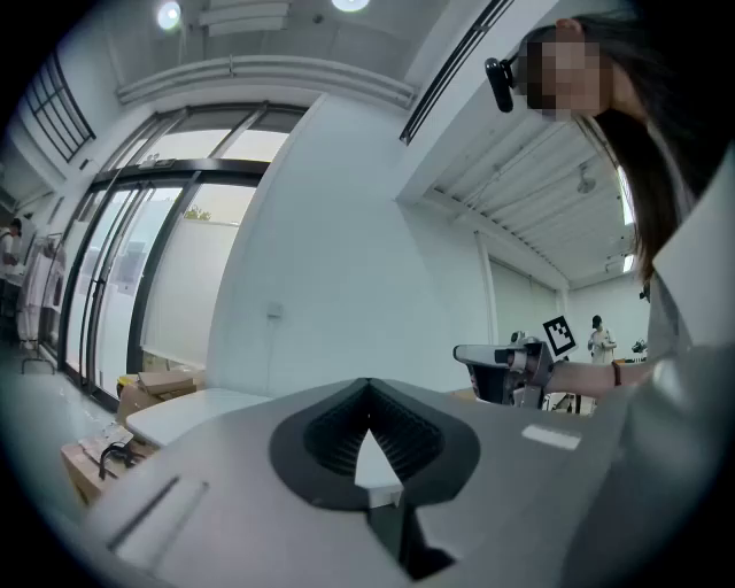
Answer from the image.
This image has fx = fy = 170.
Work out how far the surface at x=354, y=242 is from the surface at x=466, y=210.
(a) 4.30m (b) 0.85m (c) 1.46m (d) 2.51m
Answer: c
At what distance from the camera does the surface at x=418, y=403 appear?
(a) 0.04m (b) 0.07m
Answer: b
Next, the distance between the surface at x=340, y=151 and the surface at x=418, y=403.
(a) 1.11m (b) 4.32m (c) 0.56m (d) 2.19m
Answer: d
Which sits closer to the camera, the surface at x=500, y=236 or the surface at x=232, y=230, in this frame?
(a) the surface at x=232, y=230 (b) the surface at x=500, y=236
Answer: a
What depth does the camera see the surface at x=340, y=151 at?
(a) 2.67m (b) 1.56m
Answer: b
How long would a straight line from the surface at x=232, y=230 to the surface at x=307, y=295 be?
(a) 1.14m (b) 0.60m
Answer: a
